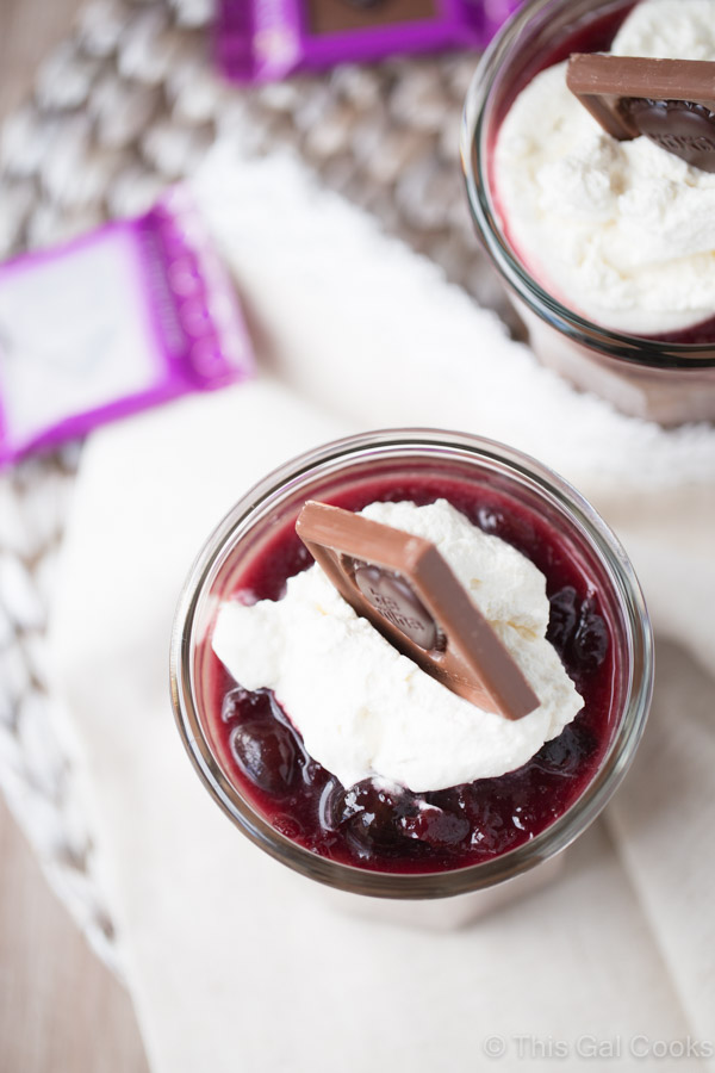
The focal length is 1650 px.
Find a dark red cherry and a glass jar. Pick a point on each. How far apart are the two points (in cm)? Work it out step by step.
Dark red cherry: at (374, 817), depth ≈ 26.4 cm
Glass jar: at (399, 469), depth ≈ 29.5 cm
Offset across the image ≈ 5.7 cm
Depth offset = 29.5 − 26.4 = 3.1 cm
Total distance = √(offset across the image² + depth offset²) = √(5.7² + 3.1²) = 6.5 cm
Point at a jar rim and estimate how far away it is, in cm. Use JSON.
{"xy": [471, 872], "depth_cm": 26.2}
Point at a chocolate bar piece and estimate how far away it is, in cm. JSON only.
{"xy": [415, 606], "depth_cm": 24.8}
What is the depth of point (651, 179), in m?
0.292
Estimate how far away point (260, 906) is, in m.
0.327
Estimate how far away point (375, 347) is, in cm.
35.4
